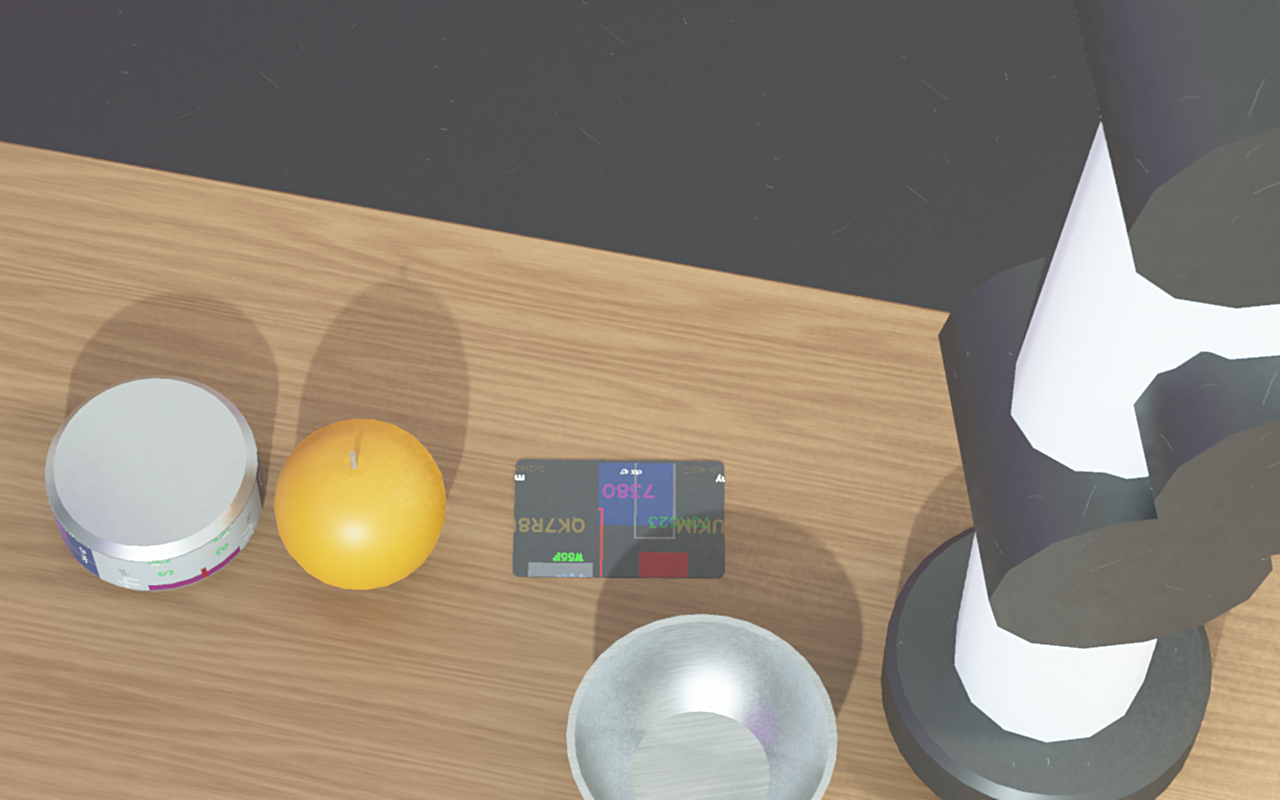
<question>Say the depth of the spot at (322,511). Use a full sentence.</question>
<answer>The spot at (322,511) has a depth from the camera of 1.26 metres.</answer>
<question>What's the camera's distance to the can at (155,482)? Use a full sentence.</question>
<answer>The range from the camera to the can at (155,482) is 1.29 metres.</answer>
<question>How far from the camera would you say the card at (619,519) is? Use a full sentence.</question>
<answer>Seen from the camera, the card at (619,519) lies at a depth of 1.32 metres.</answer>
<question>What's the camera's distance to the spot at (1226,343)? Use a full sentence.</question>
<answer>Along the camera's viewing axis, the spot at (1226,343) is 0.97 metres out.</answer>
